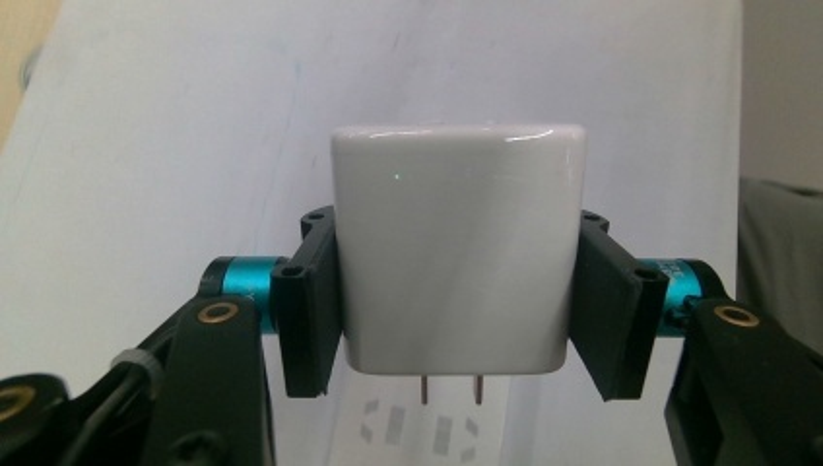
Q1. I need the width of the white two-port charger block. Use centimetres. Return JSON.
A1. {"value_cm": 5.0}

Q2. So how far away from us is the white two-port charger block in this picture? Use centimetres. Return JSON.
A2. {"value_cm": 8.4}

